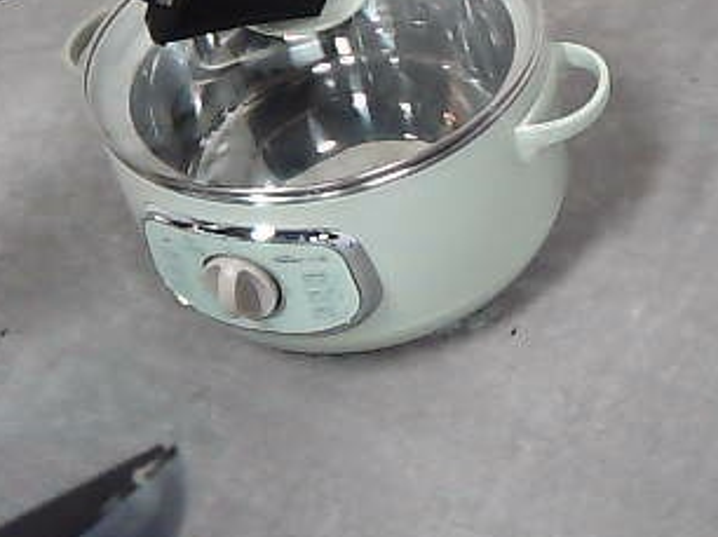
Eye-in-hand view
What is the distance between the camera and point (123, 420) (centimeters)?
Around 59.4 centimeters.
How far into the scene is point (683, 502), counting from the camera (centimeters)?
Around 48.8 centimeters.
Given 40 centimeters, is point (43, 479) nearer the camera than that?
No.
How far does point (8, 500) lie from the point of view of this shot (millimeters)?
Around 576 millimeters.
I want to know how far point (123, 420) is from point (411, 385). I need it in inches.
Around 6.1 inches.
